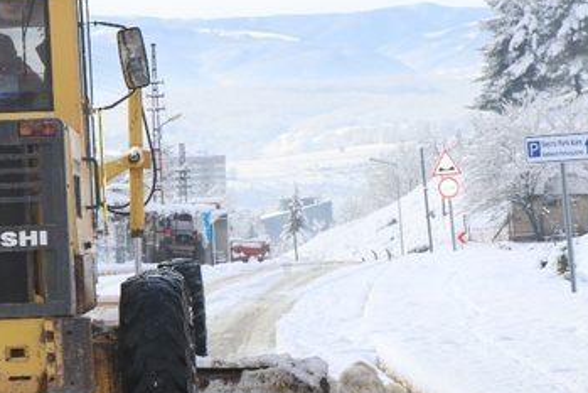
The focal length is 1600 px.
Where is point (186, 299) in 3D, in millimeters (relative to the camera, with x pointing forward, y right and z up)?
(9140, -619, -590)

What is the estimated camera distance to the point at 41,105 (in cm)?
981

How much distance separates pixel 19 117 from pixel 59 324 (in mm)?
1855

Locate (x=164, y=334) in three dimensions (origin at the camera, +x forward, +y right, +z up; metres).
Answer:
(8.62, -0.70, -0.75)

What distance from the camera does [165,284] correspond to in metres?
8.92

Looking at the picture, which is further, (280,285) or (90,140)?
(280,285)

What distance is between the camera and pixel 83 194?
30.5 feet

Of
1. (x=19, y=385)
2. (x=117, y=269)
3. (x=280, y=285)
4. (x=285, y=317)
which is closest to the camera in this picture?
(x=19, y=385)

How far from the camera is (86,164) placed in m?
9.62

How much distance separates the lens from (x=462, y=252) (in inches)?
1993

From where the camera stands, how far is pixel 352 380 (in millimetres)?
11579

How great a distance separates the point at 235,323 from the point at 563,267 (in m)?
8.46

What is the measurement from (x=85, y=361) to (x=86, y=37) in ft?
8.16

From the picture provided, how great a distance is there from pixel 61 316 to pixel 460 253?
135 feet

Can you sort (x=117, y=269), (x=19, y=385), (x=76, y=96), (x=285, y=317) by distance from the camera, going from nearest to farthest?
(x=19, y=385)
(x=76, y=96)
(x=285, y=317)
(x=117, y=269)

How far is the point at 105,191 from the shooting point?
416 inches

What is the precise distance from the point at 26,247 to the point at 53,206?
260 millimetres

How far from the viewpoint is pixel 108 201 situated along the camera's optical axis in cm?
1121

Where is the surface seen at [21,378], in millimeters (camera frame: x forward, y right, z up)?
(8304, -1426, -950)

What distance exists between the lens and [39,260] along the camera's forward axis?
8576mm

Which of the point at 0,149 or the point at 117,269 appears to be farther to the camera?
the point at 117,269

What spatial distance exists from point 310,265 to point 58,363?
1908 inches

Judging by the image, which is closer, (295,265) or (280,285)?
(280,285)
